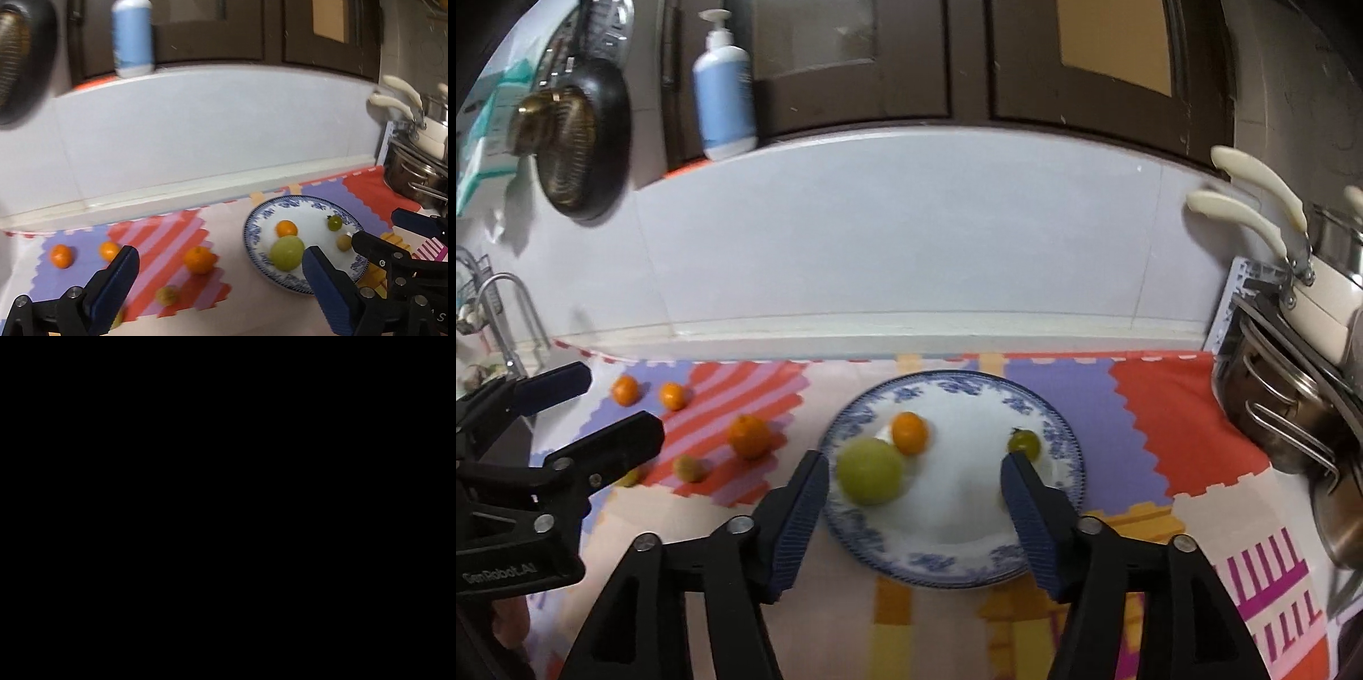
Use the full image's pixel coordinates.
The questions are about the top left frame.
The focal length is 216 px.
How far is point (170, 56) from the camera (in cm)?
31.2
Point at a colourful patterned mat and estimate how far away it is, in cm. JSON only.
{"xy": [167, 231], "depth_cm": 35.3}
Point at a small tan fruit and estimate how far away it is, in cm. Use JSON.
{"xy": [343, 242], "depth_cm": 29.4}
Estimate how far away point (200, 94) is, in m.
0.301
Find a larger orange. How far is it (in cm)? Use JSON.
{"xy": [199, 260], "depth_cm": 26.9}
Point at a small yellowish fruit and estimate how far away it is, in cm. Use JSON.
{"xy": [168, 294], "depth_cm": 23.1}
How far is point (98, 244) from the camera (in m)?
0.318
